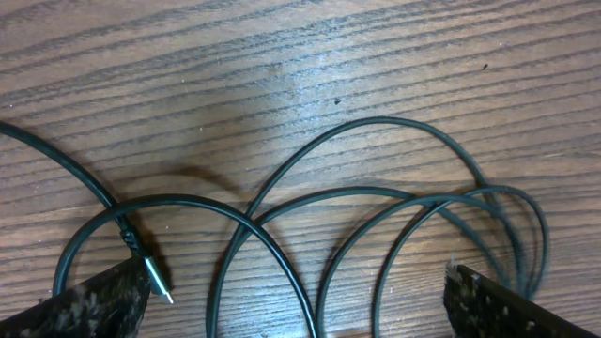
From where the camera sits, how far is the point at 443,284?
0.178m

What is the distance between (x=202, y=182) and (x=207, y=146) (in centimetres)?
1.8

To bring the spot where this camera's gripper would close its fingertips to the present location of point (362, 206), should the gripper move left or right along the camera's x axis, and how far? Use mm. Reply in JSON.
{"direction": "right", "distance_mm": 33}

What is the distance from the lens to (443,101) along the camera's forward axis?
0.162 metres

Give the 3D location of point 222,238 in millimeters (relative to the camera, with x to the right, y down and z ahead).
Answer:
(-40, 34, 154)

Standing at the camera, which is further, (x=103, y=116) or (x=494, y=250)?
(x=494, y=250)

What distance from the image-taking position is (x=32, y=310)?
0.063m

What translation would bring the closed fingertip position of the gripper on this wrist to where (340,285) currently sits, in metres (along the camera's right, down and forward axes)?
(0.022, 0.030, 0.072)

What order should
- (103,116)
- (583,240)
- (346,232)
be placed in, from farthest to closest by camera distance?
(583,240), (346,232), (103,116)

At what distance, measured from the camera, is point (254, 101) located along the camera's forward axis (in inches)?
5.78

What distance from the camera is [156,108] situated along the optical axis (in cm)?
14.1

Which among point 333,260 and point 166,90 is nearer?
point 166,90

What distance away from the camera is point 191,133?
0.474 ft

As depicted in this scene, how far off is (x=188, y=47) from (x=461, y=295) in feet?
0.473

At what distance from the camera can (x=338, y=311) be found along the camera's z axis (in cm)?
17.0

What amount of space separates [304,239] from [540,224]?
0.145 m

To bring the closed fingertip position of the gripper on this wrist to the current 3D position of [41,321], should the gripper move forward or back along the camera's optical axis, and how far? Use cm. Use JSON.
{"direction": "back", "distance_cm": 3.6}

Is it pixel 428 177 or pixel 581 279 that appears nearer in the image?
pixel 428 177

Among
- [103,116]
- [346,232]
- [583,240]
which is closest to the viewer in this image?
[103,116]

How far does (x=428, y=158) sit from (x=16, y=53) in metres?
0.199

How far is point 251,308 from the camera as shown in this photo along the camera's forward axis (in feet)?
0.529

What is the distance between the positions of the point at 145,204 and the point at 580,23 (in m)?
0.248

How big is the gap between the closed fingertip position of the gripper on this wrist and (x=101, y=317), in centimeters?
5.3

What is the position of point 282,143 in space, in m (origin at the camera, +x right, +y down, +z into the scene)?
(-0.010, -0.013, 0.152)

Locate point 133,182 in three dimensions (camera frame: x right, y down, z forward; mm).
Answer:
(-79, 6, 143)

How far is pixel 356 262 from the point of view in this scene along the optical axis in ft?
0.548

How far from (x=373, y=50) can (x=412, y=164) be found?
63 mm
